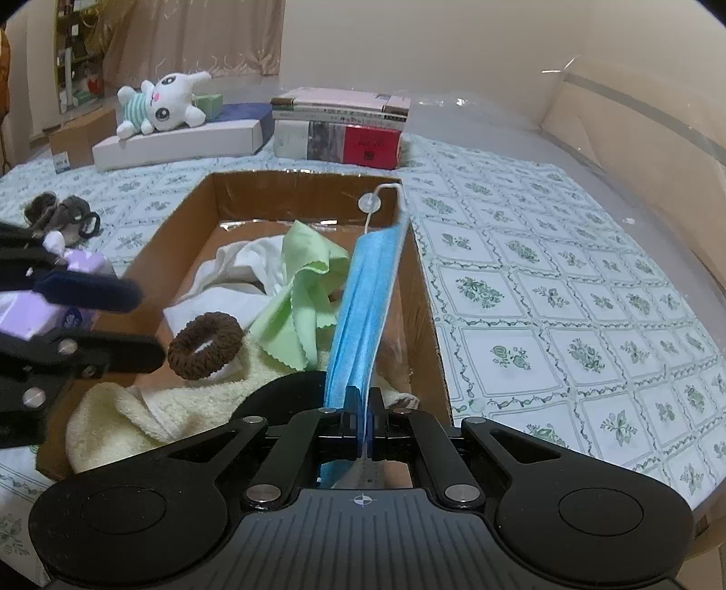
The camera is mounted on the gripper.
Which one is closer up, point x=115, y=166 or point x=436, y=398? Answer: point x=436, y=398
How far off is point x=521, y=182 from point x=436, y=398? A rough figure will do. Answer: 61 centimeters
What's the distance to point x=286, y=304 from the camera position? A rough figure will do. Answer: 19 centimeters
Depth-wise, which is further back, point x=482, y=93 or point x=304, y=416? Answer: point x=482, y=93
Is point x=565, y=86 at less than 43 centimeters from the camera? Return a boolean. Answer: false
